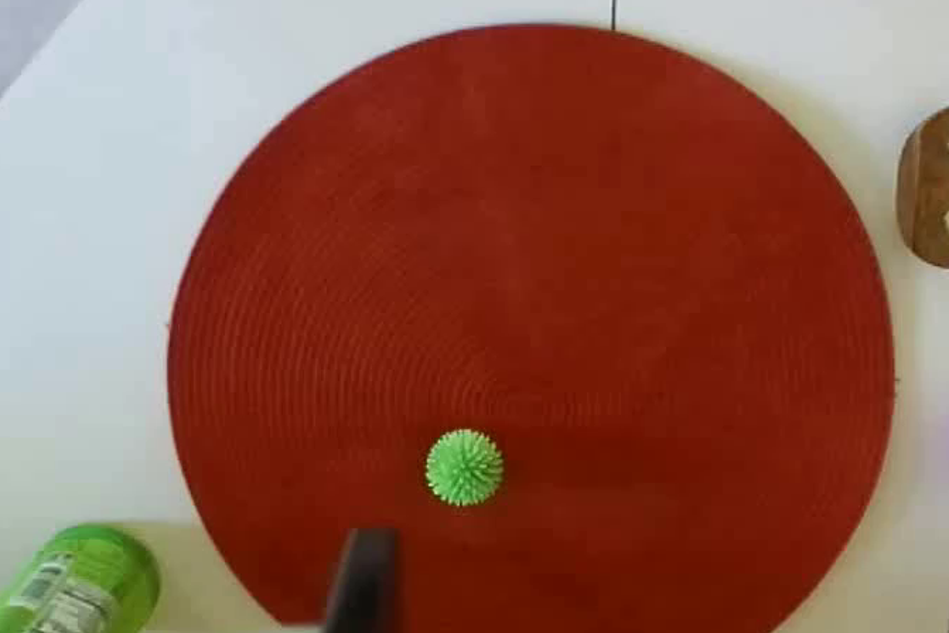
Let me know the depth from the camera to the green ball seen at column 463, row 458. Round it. It's about 51 cm away.
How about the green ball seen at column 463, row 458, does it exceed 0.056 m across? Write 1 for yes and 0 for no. 0
